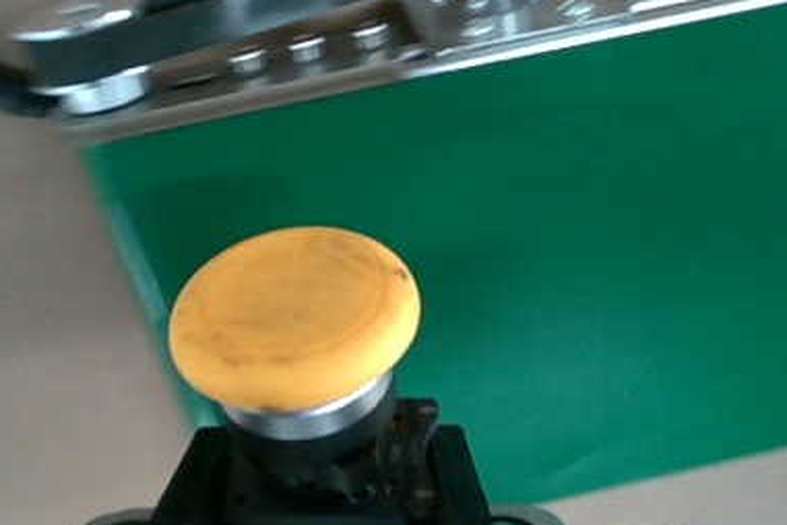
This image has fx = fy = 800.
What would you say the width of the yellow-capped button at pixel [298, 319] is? 4 centimeters
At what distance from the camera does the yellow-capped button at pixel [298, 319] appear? 12 centimeters
